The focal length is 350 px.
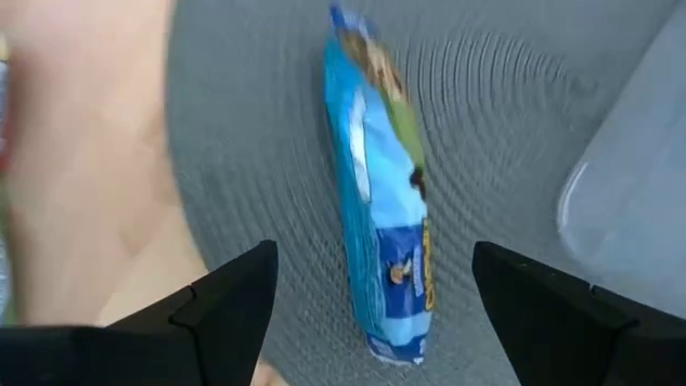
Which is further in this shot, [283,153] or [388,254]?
[283,153]

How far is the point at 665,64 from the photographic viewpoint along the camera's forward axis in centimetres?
16.7

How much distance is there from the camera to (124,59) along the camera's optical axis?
0.14 metres

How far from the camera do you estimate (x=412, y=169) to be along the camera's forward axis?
4.66 inches

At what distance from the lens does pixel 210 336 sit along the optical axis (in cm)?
6.2

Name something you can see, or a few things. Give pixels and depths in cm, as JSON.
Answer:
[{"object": "bright blue granola bar", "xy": [384, 193], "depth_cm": 11.6}]

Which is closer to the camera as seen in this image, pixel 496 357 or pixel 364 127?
pixel 364 127

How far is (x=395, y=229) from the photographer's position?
11.6 centimetres

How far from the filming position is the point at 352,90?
119 mm

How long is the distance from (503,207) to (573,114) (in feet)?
0.18

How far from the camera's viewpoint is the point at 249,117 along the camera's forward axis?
0.14 m

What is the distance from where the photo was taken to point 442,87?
15.4 cm

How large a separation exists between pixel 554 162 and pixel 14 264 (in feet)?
0.74

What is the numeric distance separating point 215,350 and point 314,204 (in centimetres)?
8.5

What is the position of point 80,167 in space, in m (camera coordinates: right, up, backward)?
(-0.103, 0.010, -0.136)

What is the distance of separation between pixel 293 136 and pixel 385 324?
8.1cm

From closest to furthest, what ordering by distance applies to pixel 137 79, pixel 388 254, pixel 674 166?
pixel 388 254 → pixel 137 79 → pixel 674 166

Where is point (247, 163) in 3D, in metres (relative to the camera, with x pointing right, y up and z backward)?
(-0.039, 0.012, -0.142)
